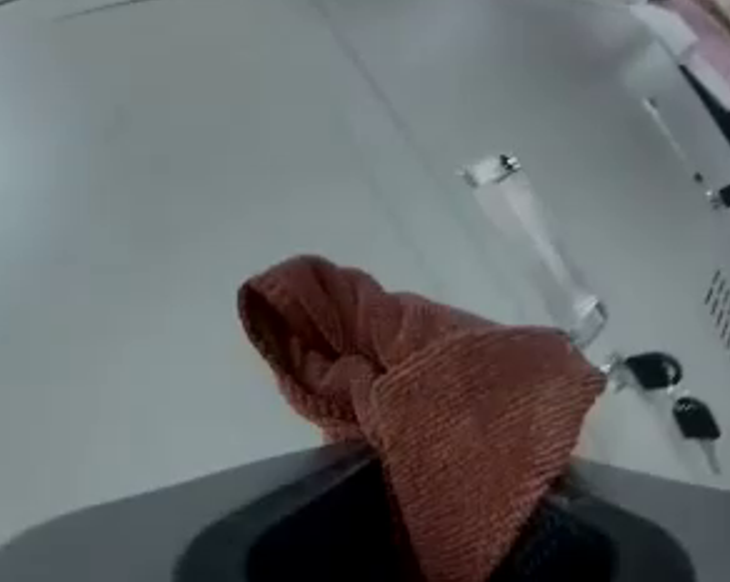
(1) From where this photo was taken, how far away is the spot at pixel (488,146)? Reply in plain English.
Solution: That's 184 millimeters.
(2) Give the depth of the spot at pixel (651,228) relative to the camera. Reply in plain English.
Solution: Somewhere near 223 millimeters.
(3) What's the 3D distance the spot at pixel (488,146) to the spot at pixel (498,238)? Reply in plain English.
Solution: Looks like 56 millimeters.
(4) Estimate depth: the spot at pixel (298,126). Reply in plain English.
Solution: The camera is 147 millimeters from the spot at pixel (298,126).
